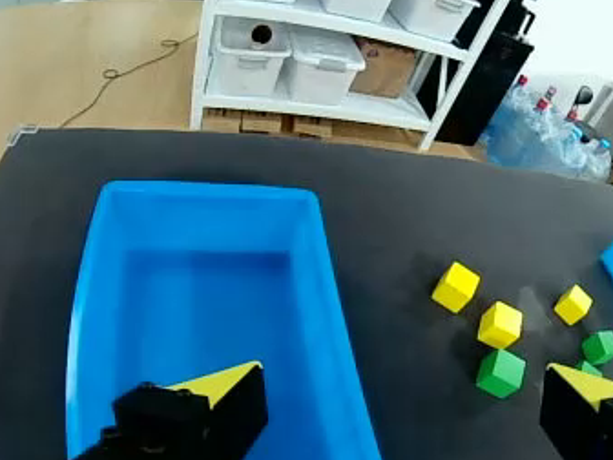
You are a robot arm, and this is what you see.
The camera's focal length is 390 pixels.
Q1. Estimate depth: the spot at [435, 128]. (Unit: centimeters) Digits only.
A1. 173.4

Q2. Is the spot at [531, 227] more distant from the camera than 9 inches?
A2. Yes

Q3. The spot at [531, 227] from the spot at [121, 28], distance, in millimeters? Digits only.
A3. 2561

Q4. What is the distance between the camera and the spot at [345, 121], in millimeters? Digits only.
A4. 1814

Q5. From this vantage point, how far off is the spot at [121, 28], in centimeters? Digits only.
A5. 203.8

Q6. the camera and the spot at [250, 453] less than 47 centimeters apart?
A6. Yes

